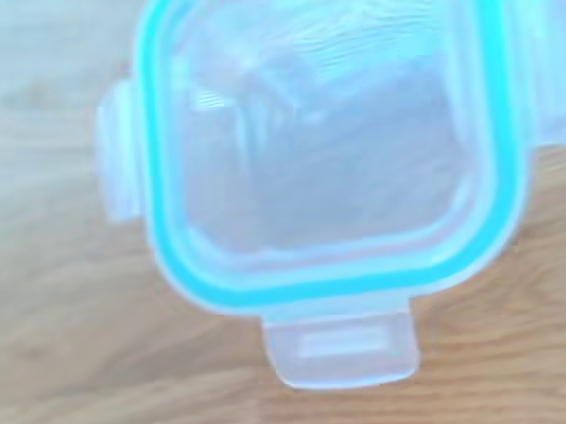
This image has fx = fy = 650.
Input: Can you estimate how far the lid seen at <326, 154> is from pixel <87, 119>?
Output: 12.3 centimetres
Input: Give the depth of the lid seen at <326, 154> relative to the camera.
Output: 27.3 centimetres
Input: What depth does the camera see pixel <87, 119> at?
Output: 31.8 centimetres
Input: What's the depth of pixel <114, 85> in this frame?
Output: 31.5 centimetres
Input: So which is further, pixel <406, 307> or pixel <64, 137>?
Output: pixel <64, 137>
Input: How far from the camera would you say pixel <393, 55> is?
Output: 26.5 centimetres
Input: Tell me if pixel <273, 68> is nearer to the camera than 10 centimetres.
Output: no
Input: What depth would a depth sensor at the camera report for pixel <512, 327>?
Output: 24.5 centimetres
